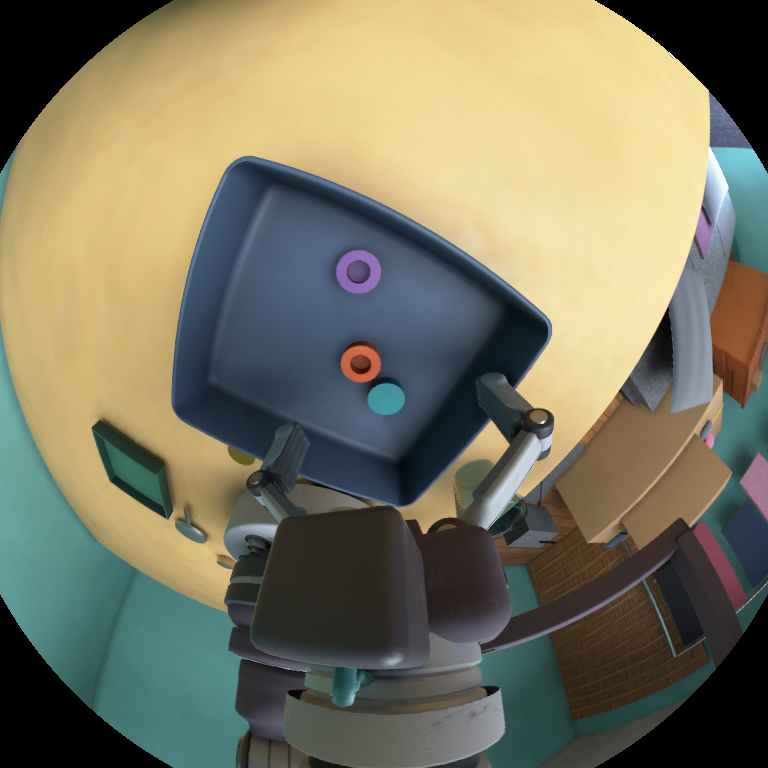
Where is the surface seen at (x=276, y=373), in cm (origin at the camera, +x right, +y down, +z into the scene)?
(-6.7, -0.7, 15.5)

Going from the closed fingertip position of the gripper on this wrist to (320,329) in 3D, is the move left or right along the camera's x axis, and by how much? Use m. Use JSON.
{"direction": "left", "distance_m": 0.038}

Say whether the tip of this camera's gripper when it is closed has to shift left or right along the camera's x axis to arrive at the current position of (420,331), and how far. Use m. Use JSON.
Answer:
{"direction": "right", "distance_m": 0.018}

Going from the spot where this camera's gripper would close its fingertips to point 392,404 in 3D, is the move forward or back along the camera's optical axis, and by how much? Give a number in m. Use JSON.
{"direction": "forward", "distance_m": 0.029}

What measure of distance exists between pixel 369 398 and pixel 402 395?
1.9 centimetres

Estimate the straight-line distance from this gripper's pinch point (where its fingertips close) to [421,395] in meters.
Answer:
0.043

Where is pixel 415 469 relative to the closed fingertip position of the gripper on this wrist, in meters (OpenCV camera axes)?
(0.019, 0.044, 0.041)

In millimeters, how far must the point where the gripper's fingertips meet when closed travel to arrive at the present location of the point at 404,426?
52

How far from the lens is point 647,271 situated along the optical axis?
12.7 centimetres

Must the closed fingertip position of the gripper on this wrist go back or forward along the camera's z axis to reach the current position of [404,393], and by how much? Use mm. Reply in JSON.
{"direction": "forward", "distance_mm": 36}

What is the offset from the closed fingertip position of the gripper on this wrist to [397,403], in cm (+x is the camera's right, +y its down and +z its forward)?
(0.6, -0.2, 2.8)

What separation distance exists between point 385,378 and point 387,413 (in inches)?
0.86

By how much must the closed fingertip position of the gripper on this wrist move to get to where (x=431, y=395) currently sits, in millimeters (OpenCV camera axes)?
(28, -6, 37)

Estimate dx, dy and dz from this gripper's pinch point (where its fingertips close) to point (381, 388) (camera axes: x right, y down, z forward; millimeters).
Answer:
(-4, -11, 23)

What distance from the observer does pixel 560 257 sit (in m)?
0.130

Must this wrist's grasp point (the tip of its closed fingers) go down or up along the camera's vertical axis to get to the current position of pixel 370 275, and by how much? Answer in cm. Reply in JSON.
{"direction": "up", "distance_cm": 6.6}

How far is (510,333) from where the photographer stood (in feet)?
0.439

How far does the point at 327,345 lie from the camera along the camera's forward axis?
0.148 meters

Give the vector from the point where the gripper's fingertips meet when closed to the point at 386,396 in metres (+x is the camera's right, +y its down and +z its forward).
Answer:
(-0.001, -0.006, 0.026)

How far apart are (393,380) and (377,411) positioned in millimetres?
21
